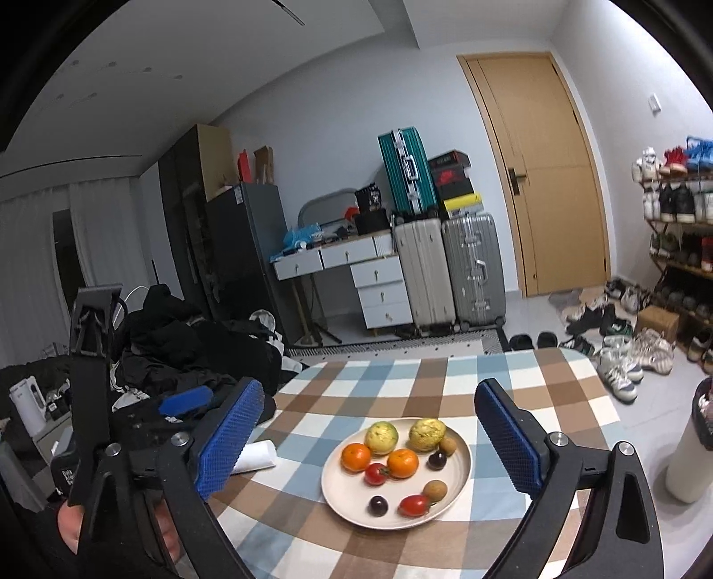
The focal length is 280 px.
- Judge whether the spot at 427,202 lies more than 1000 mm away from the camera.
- Yes
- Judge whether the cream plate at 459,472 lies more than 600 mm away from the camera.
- No
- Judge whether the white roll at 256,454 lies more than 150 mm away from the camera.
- Yes
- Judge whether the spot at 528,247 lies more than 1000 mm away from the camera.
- Yes
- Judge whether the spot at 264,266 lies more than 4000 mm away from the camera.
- No
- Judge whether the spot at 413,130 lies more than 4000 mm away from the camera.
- No
